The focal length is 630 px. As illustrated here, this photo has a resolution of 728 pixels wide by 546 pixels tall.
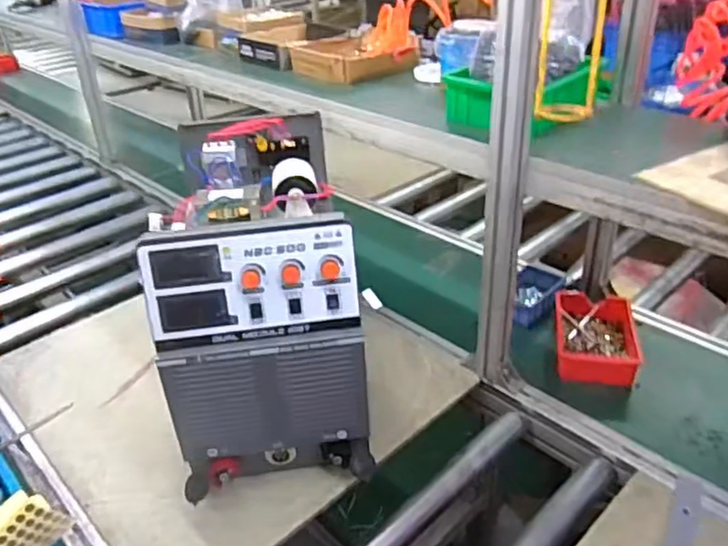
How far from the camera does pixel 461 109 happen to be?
1.013m

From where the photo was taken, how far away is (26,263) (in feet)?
5.967

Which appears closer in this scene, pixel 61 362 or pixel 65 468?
pixel 65 468

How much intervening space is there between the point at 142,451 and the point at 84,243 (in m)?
1.112

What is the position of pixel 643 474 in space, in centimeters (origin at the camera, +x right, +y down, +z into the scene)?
(40.2, 29.0, 90.7)

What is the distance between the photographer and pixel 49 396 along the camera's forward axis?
3.577 ft

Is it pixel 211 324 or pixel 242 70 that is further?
pixel 242 70

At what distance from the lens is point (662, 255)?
5.363 feet

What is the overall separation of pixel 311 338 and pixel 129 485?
0.374 meters

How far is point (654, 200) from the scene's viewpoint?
80.7 centimetres

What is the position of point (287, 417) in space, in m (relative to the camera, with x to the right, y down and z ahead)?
(-0.105, 0.197, 0.863)

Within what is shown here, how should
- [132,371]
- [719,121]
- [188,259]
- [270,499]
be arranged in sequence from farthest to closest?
1. [132,371]
2. [719,121]
3. [270,499]
4. [188,259]

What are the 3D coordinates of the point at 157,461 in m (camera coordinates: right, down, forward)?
(-0.312, 0.285, 0.953)

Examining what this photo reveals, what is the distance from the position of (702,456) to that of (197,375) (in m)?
0.790

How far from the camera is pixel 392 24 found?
1303 millimetres

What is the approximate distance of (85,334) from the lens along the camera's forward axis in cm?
131.6

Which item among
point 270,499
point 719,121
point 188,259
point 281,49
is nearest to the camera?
point 188,259

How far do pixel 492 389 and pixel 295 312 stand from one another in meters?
0.455

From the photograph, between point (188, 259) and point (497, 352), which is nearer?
point (188, 259)

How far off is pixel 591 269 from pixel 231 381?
0.816m

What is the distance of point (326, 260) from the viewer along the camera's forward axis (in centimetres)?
78.2

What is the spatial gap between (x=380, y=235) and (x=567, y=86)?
28.96 inches

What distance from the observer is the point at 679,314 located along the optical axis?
156.6 centimetres
